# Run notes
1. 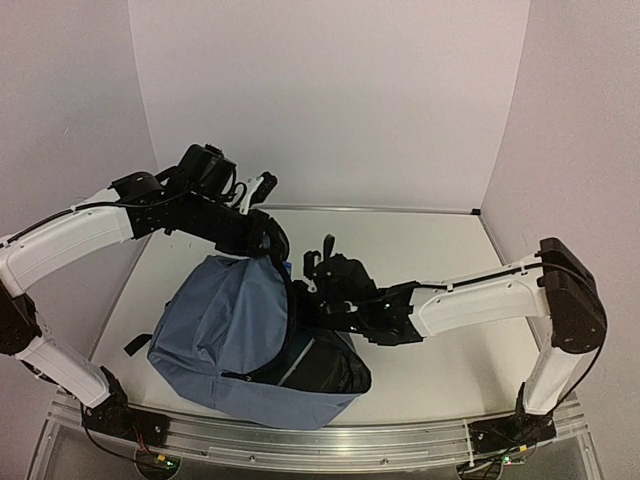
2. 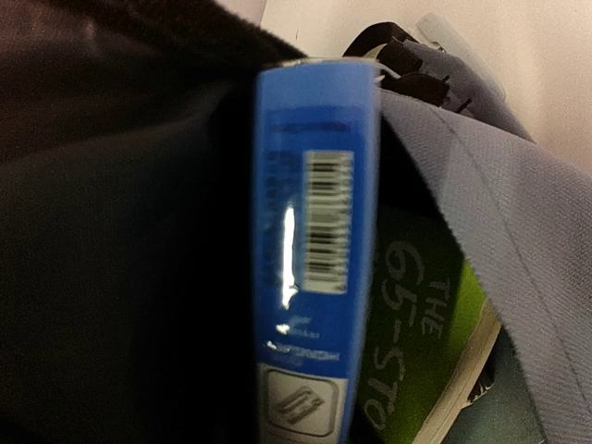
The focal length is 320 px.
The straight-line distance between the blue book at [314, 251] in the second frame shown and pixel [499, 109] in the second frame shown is 17.7 centimeters.
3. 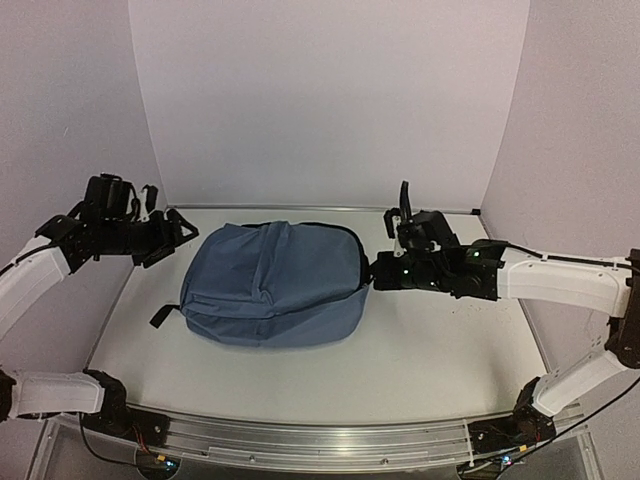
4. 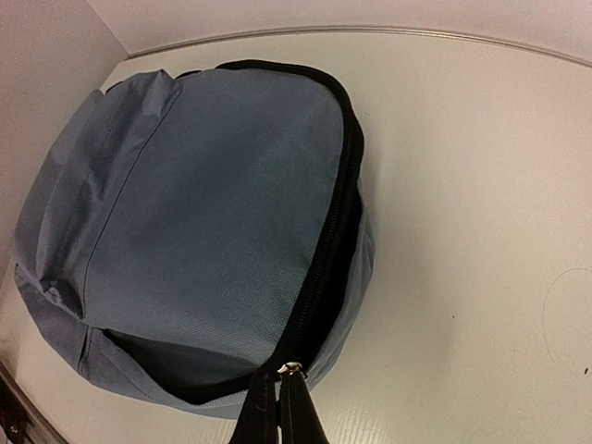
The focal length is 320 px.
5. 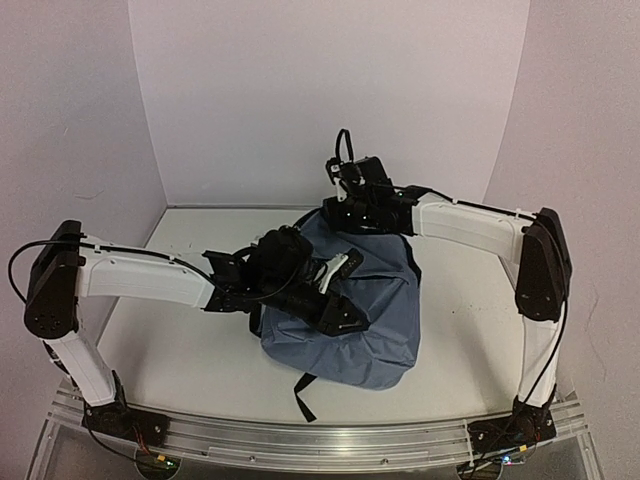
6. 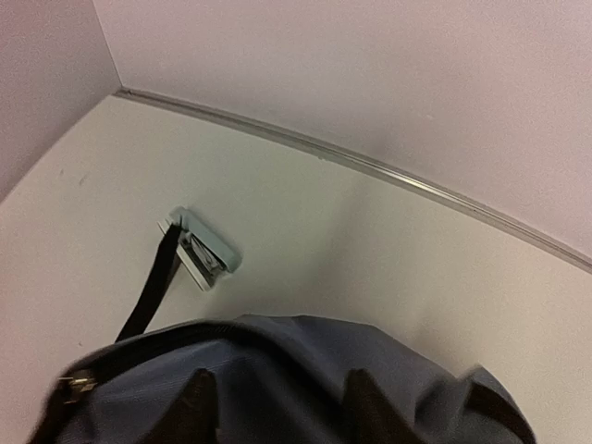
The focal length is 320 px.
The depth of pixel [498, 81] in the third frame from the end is 32.7 centimeters.
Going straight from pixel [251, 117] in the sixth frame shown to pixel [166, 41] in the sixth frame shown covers 20.4 centimeters.
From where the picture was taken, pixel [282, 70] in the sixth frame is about 41.0 centimeters away.
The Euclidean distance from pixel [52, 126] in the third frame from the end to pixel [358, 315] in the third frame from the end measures 70.1 centimeters.
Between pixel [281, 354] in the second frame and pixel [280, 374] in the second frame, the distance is 0.5 centimeters.
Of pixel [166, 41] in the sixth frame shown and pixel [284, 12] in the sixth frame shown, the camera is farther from pixel [166, 41] in the sixth frame shown.
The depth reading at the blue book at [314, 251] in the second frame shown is 5.9 centimeters.
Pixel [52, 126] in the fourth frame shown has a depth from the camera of 54.1 centimeters.
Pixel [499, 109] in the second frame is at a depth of 15.9 centimeters.
